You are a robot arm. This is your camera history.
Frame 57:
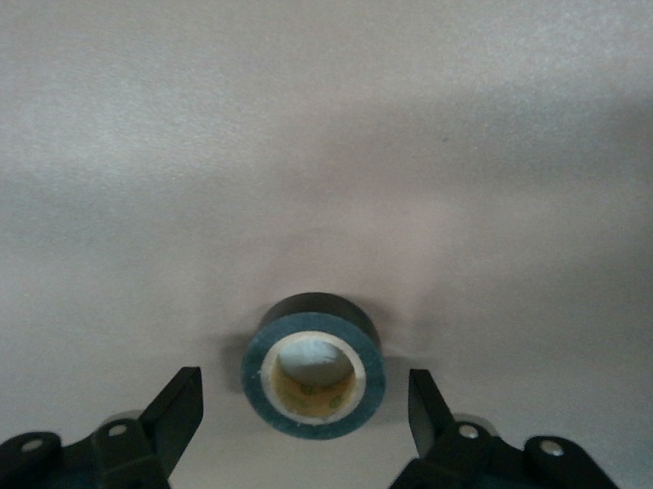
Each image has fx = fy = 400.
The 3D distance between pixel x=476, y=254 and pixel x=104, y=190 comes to 13.4 cm.
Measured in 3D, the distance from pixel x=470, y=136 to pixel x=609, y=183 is 5.0 cm.
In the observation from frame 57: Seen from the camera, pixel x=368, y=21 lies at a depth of 12.2 cm.
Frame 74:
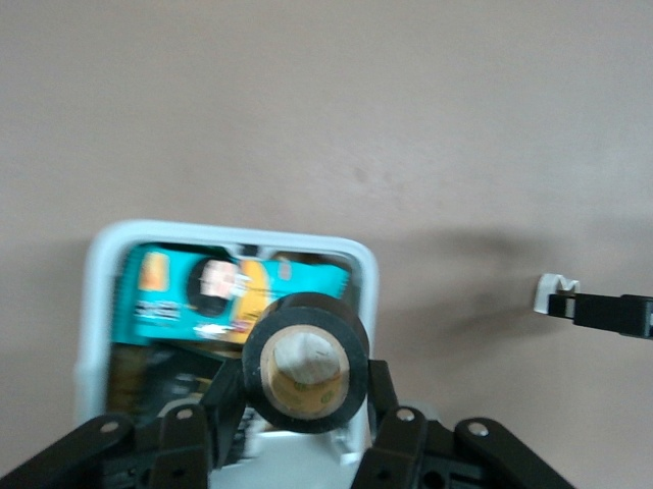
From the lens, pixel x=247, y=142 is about 31.5 cm away.
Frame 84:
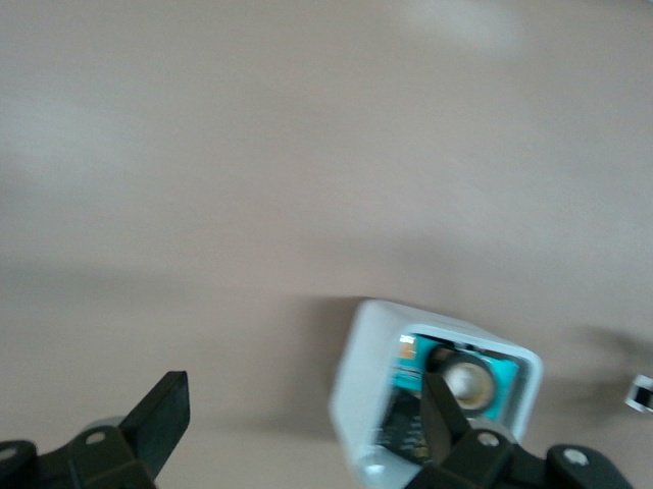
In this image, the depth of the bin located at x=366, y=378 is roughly 37.3 cm.
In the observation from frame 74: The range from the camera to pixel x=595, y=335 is 47.2 cm.
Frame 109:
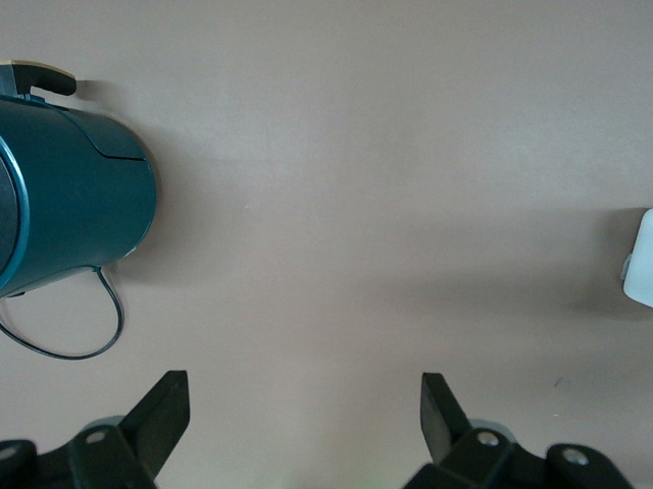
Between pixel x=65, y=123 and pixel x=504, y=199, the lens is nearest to pixel x=65, y=123.
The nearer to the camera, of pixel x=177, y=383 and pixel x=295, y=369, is pixel x=177, y=383.
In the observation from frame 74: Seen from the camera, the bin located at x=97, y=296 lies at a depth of 19.2 cm.
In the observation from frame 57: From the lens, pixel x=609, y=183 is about 13.1 cm away.
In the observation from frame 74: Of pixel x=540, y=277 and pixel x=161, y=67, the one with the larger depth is pixel x=540, y=277.
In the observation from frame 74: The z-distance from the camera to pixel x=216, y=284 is 21.1 cm.
